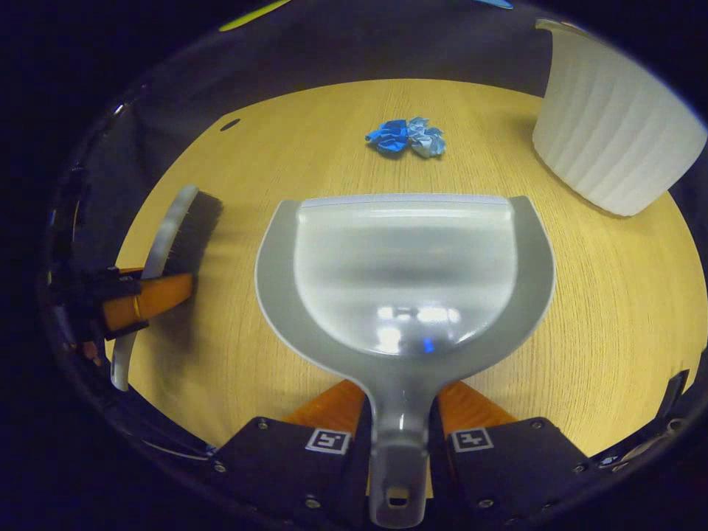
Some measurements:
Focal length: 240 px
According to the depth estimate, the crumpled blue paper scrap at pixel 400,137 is 23.3cm from the camera.
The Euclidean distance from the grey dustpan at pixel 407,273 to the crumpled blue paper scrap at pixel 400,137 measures 18.3cm.
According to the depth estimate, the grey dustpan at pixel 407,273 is 16.2cm from the camera.
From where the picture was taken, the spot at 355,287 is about 16.6cm away.
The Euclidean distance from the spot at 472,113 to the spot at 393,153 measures 18.0cm.
